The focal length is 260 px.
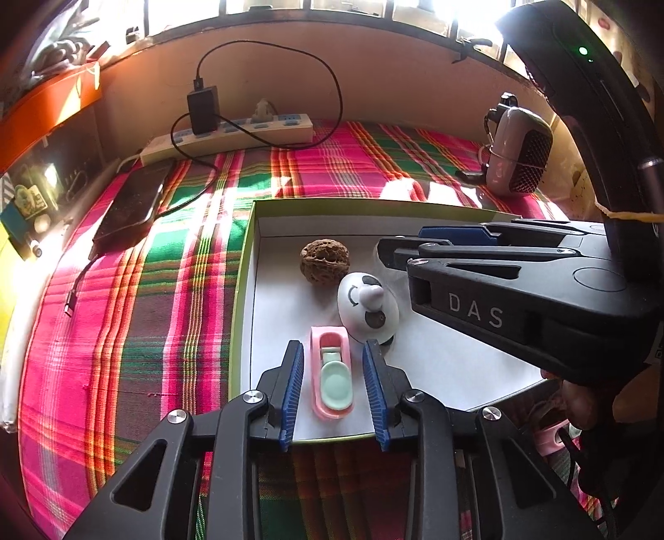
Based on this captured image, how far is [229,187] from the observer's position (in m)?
0.234

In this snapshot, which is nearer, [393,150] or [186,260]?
[186,260]

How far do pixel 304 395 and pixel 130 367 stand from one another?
0.375 ft

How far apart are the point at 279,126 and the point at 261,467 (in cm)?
36.4

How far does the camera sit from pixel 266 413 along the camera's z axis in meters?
0.075

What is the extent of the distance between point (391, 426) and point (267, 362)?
0.270 ft

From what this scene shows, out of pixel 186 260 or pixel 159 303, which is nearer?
pixel 159 303

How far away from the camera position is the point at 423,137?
0.397 m

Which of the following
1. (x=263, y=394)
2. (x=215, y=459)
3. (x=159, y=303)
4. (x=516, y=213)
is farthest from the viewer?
(x=516, y=213)

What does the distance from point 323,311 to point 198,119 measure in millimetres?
322

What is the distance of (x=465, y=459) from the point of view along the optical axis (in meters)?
0.060

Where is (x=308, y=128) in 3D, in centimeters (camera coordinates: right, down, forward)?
(-3.2, -20.6, 30.0)

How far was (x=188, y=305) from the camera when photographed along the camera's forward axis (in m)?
0.152

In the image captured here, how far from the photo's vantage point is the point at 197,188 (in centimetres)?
23.6

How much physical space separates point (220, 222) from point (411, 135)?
0.372 meters

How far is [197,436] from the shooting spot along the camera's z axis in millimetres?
62

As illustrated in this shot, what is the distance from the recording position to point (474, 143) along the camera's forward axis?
1.435ft

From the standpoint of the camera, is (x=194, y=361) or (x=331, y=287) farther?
(x=331, y=287)

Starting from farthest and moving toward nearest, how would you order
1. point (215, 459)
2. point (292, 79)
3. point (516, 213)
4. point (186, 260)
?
point (292, 79), point (516, 213), point (186, 260), point (215, 459)

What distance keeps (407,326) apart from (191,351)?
5.23 inches

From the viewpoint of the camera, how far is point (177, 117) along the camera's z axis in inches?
12.51

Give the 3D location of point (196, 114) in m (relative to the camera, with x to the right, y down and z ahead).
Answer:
(-0.186, -0.230, 0.258)

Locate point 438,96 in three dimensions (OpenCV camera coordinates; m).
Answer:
(0.210, -0.367, 0.374)
